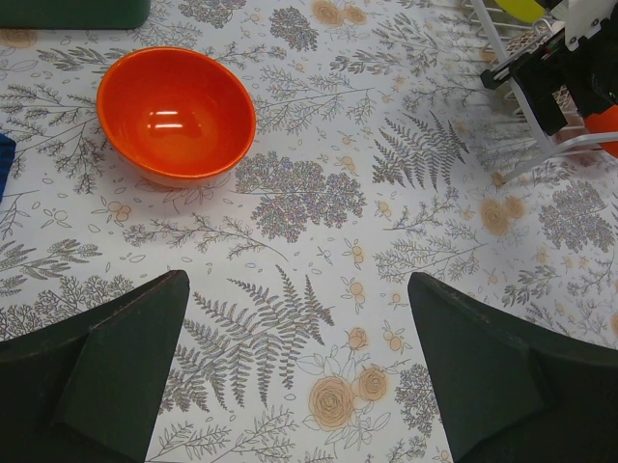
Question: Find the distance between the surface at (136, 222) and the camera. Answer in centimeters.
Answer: Roughly 29 cm

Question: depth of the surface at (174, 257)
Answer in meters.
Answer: Roughly 0.30 m

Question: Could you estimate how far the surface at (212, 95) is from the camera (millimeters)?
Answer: Roughly 310 mm

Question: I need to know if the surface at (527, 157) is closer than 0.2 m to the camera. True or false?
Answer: False

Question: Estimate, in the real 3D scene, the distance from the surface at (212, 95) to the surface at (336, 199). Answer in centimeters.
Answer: Roughly 15 cm

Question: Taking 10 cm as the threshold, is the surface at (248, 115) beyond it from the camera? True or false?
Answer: True

